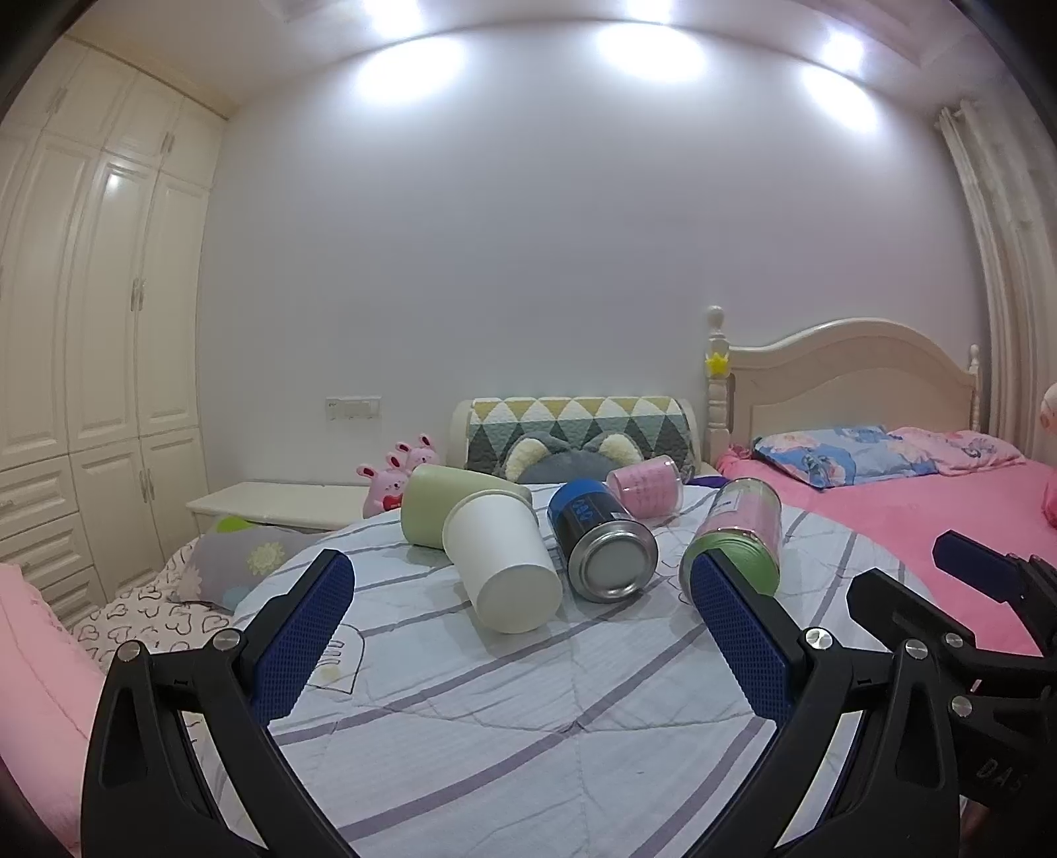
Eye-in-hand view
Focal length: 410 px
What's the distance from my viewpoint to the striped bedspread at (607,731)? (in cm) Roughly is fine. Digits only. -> 14
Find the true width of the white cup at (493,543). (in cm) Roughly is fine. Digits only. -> 5
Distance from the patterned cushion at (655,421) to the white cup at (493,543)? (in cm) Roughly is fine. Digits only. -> 101
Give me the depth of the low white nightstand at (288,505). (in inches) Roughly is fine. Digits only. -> 50
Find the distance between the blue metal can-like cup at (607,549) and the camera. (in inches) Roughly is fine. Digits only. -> 10
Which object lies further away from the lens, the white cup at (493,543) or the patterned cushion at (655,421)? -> patterned cushion
